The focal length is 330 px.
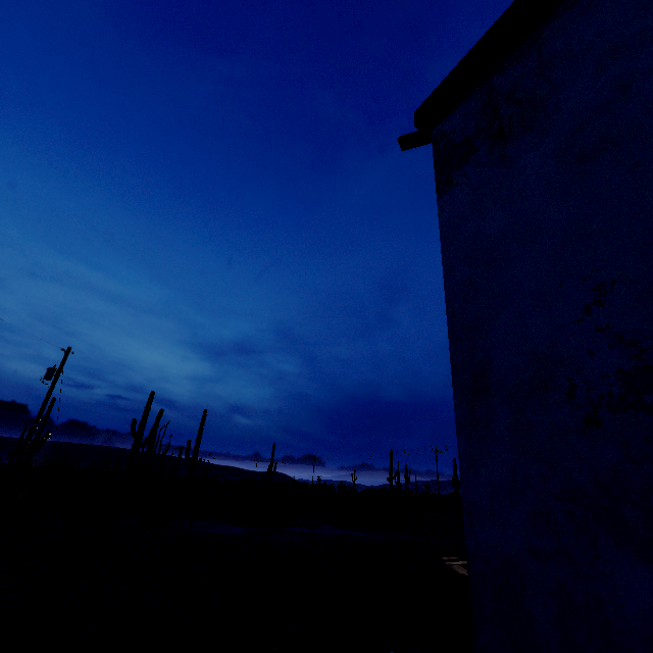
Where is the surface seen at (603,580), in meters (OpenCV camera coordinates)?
(0.85, 0.78, 1.00)

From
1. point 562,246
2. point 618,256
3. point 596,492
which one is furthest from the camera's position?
point 562,246

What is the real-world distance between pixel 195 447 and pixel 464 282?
149ft

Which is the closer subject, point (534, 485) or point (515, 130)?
point (534, 485)

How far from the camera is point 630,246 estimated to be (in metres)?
1.20

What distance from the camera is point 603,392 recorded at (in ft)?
3.74

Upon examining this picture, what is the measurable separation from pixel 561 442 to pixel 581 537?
0.97 feet

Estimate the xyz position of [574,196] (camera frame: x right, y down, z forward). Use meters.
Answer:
(1.09, -0.57, 1.43)

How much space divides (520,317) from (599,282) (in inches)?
12.1

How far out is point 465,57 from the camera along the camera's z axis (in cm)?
228

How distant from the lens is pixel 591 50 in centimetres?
157

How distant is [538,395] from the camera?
1.32m

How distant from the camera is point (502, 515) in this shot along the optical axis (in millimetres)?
1296

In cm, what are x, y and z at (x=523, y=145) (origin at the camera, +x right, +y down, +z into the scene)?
(105, -97, 174)

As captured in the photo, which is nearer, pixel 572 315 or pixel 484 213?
pixel 572 315

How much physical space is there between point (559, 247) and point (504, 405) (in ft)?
2.39

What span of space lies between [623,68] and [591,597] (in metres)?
2.05

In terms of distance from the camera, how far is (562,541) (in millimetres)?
1113

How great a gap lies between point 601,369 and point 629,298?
270 millimetres

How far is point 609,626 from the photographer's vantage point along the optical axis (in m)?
0.96

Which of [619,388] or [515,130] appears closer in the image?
[619,388]

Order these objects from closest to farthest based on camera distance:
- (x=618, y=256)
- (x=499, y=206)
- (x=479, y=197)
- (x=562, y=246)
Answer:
(x=618, y=256), (x=562, y=246), (x=499, y=206), (x=479, y=197)

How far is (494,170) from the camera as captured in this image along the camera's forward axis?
186cm
